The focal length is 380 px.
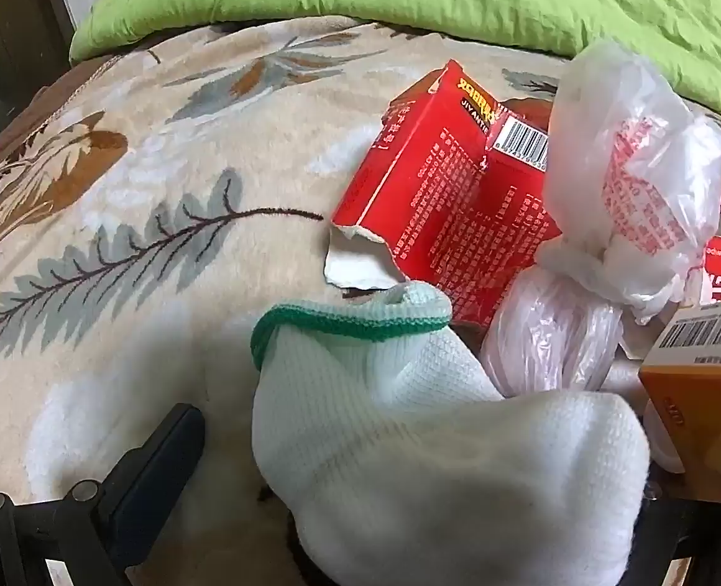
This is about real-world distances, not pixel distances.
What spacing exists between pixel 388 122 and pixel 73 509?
14.1cm

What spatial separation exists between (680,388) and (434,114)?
0.351ft

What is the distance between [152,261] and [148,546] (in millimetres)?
113

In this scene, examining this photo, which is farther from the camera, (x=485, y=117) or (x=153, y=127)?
(x=153, y=127)

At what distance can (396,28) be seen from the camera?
0.984 ft

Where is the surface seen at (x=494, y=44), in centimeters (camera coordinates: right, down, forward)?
(12.6, -23.8, 29.3)

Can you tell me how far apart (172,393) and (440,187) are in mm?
110

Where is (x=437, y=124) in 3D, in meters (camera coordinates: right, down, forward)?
(0.025, -0.055, 0.115)

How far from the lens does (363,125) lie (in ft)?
0.584

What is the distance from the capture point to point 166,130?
8.26 inches

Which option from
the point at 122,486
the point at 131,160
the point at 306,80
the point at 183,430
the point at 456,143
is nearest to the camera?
the point at 122,486

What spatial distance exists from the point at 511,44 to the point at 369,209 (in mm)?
310

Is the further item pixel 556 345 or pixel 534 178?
pixel 534 178

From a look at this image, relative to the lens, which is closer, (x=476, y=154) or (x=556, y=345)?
(x=556, y=345)

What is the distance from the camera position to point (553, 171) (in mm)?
72

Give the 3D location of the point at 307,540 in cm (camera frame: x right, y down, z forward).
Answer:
(-1.0, 4.7, 6.1)

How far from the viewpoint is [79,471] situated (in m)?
0.091

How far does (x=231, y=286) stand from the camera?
0.130 metres

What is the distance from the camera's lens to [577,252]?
3.06 inches

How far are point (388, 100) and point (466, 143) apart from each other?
0.091 metres

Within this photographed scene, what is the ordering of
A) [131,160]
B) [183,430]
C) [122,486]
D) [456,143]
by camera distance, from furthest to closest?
[131,160] > [456,143] > [183,430] > [122,486]

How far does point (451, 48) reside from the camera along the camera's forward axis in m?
0.275

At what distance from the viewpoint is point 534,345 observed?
83 mm
